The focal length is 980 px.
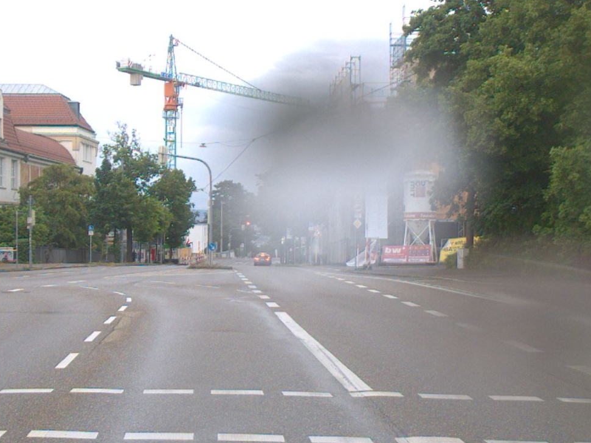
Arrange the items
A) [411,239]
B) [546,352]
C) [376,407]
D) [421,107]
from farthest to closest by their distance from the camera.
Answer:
[411,239] > [421,107] > [546,352] > [376,407]

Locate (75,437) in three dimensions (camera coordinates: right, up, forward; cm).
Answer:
(-166, -156, 732)

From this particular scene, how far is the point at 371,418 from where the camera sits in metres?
8.47

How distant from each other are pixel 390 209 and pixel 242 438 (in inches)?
2767

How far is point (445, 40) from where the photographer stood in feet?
147

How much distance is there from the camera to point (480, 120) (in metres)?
39.0

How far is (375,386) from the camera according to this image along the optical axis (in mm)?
10220

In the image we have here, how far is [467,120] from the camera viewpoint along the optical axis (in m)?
40.5

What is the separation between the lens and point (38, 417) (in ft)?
26.4

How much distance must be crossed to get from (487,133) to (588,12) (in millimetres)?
5611

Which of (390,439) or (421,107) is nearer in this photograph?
(390,439)

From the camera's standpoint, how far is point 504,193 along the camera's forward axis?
4325 centimetres

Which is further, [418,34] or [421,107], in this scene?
[421,107]

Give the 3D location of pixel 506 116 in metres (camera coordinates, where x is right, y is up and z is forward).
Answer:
(8.11, 3.86, 38.49)

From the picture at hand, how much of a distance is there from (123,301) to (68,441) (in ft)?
52.7

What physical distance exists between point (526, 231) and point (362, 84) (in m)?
33.3

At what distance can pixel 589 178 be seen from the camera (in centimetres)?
3606

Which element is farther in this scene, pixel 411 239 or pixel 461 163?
pixel 411 239

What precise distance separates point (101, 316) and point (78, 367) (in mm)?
7766

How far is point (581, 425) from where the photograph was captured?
27.8ft

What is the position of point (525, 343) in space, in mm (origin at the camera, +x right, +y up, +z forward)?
(3531, -1793, 15398)

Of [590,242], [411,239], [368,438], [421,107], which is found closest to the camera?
[368,438]

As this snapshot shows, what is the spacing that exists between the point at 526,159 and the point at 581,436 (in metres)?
32.6
